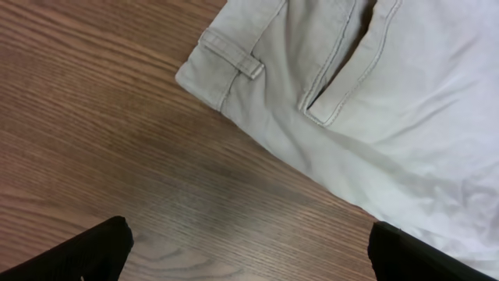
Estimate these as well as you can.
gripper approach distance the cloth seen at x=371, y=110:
5.2 inches
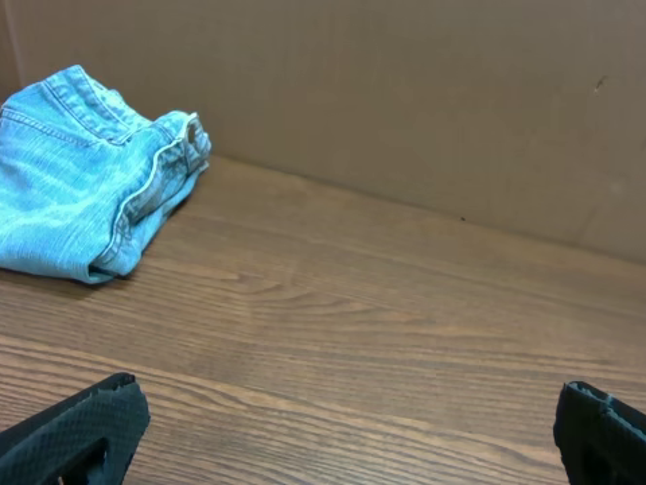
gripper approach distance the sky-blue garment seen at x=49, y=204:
10.7 inches
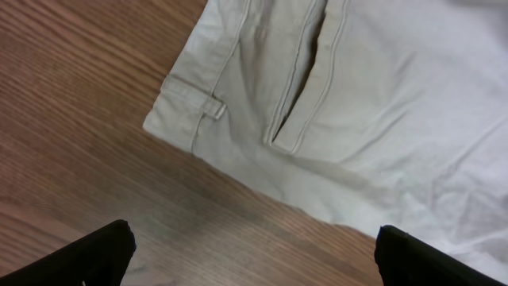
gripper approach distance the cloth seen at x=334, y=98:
5.9 inches
